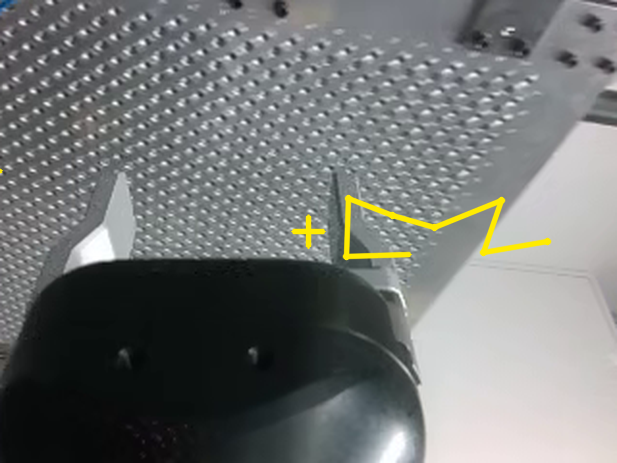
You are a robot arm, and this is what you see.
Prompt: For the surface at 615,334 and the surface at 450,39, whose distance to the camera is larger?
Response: the surface at 615,334

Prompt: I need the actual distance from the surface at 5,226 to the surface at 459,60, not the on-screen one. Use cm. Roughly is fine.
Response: 44 centimetres

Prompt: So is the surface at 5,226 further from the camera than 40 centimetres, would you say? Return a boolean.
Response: true

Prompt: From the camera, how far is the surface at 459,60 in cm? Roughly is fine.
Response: 43 centimetres

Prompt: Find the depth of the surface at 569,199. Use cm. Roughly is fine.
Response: 167 centimetres

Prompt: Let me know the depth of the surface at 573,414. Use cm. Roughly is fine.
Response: 159 centimetres

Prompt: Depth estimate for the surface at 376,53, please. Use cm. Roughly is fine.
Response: 42 centimetres

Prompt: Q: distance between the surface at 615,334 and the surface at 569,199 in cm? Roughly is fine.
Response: 46 centimetres

